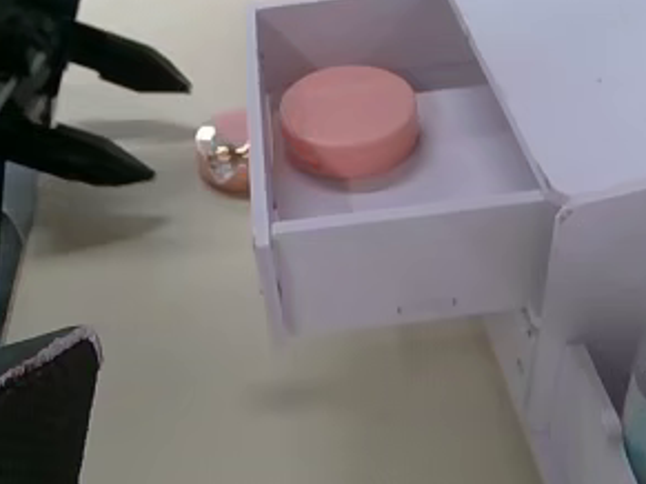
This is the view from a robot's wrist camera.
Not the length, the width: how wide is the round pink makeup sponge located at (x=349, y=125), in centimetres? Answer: 5.2 cm
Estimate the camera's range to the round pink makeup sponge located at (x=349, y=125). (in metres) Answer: 0.330 m
